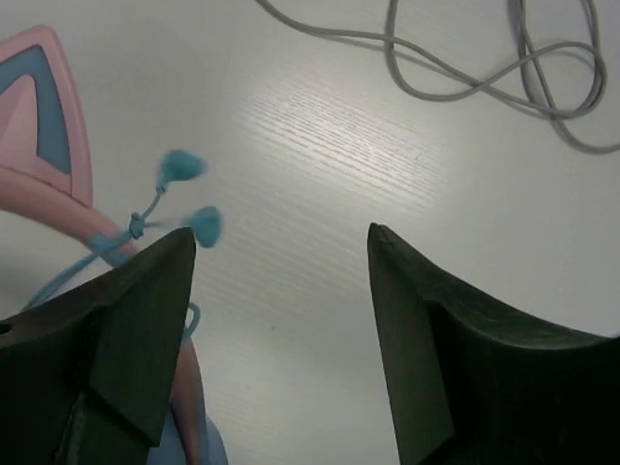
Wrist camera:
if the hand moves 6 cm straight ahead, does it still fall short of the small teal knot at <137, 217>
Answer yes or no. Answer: Yes.
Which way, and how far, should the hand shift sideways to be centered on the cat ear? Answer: Left 7.4 cm.
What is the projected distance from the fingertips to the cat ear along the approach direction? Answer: 1.8 cm.
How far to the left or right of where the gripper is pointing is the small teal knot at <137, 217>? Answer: Left 9.5 cm.
